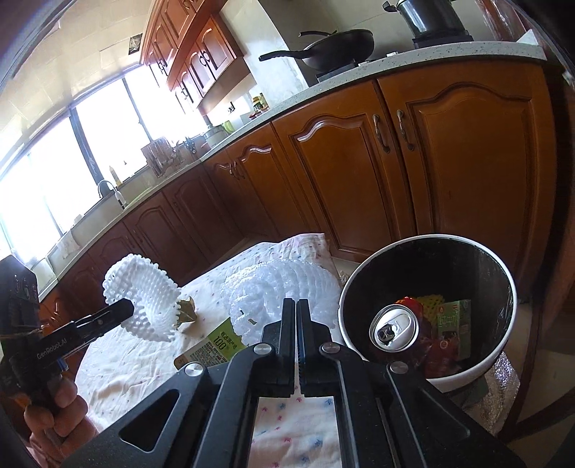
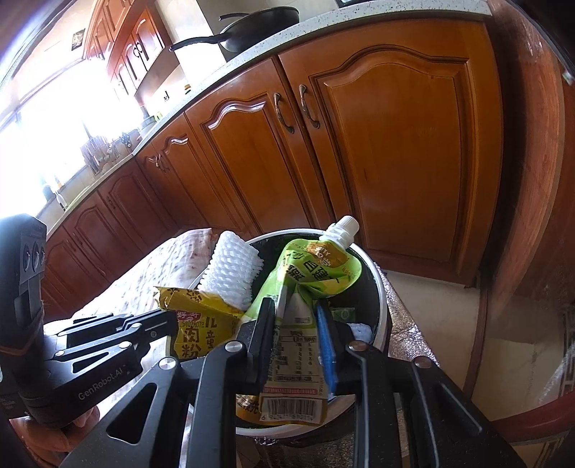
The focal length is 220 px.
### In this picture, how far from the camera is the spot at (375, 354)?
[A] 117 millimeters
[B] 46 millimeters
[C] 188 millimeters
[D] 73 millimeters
D

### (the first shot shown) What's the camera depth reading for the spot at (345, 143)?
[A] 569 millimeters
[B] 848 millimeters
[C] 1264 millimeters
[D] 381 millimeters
A

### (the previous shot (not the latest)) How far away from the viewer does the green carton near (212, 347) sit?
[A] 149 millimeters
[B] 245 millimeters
B

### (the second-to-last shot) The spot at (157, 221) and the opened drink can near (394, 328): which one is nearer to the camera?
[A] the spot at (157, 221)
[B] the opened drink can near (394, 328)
B

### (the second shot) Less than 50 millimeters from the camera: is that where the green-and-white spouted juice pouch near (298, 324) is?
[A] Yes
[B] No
B

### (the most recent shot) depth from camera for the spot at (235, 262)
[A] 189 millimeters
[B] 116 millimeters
A

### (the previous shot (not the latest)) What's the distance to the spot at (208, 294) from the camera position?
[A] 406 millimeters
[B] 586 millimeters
A

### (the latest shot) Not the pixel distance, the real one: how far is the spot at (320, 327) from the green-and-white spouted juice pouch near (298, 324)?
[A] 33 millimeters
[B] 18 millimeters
B

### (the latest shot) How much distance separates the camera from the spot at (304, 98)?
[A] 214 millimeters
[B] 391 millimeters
B

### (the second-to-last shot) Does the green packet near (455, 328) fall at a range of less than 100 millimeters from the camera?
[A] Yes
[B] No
B

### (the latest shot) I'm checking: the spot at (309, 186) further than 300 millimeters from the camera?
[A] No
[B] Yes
B

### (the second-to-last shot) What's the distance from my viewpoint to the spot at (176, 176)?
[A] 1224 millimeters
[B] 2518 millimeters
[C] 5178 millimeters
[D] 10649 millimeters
A

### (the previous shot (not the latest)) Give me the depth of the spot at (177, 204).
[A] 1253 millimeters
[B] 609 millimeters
A

